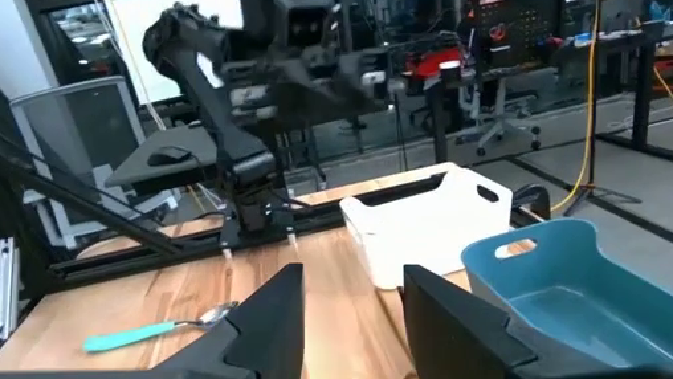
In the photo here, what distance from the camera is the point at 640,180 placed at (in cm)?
249.8

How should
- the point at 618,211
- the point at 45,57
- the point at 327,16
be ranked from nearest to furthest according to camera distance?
1. the point at 327,16
2. the point at 618,211
3. the point at 45,57

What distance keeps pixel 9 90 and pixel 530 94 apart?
3925mm

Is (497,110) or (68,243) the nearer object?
(68,243)

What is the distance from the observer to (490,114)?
3394 mm

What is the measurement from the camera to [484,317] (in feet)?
0.244

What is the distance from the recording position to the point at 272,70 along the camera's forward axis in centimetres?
40.9

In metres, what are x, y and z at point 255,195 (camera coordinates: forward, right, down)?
(0.686, -0.131, 0.010)

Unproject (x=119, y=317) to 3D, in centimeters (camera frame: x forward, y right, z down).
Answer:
(57.0, -29.8, 17.6)

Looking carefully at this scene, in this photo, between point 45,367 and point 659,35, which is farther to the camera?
point 659,35

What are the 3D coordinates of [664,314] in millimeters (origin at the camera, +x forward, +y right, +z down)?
(366, 275, 106)

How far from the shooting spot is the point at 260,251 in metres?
0.686

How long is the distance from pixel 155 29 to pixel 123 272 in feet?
1.300

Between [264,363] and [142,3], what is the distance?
3.548m

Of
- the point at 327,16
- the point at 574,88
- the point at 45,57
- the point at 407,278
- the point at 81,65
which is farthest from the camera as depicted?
the point at 574,88

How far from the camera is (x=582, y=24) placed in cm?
232.5

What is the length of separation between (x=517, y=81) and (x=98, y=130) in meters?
2.995

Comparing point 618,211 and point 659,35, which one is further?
point 659,35

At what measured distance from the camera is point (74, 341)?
53.3 centimetres

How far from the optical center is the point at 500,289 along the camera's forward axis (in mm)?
452

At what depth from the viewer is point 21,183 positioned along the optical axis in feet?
1.997

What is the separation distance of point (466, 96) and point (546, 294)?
3.072m

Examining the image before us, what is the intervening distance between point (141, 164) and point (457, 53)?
1.954 m
